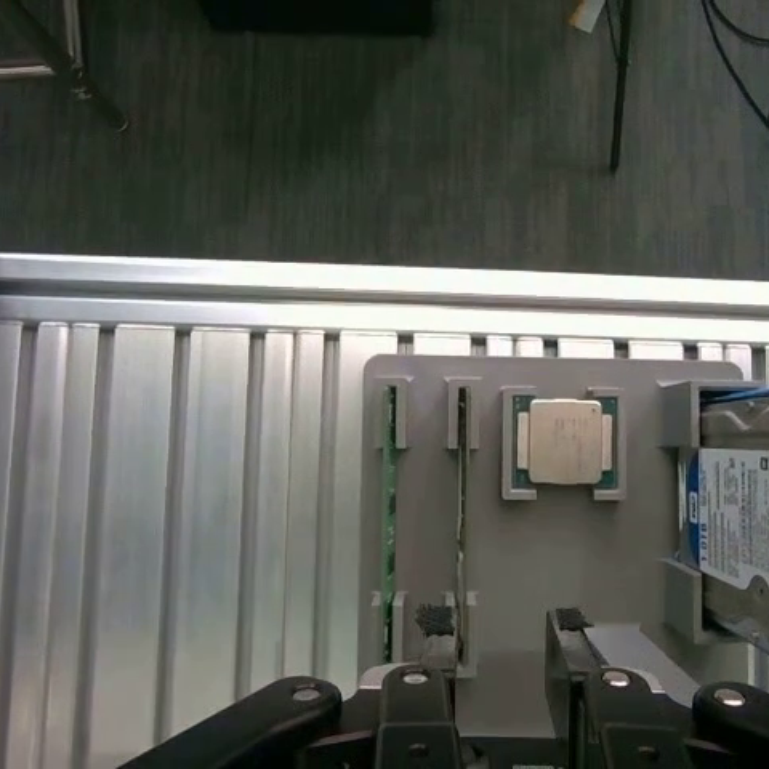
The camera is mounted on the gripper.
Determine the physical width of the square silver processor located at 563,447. 4.8 cm wide.
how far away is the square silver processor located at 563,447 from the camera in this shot I'd estimate 32.4 cm.
